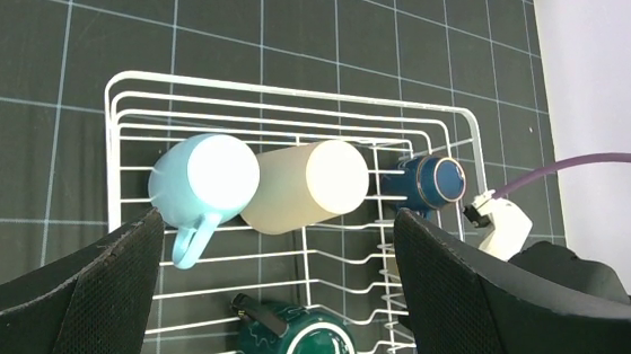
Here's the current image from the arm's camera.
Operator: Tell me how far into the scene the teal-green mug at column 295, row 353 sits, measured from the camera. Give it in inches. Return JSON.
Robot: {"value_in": 14.2}
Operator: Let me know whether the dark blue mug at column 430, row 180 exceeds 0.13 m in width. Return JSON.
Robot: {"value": false}
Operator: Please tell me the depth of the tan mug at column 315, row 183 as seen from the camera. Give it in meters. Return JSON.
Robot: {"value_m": 0.345}
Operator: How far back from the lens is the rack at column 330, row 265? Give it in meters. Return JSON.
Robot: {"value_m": 0.517}
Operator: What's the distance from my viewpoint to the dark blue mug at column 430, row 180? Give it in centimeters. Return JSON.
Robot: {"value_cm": 47.4}
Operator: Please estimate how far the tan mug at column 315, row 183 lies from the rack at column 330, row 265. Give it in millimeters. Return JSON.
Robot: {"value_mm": 201}
